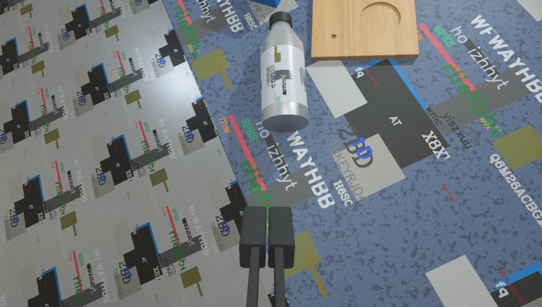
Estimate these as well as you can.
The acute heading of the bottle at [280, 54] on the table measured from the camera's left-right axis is 88 degrees.
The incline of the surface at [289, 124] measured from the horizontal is 90 degrees.
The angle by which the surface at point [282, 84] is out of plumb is 89 degrees.
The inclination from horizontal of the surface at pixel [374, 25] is 0 degrees.
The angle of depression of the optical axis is 72 degrees.
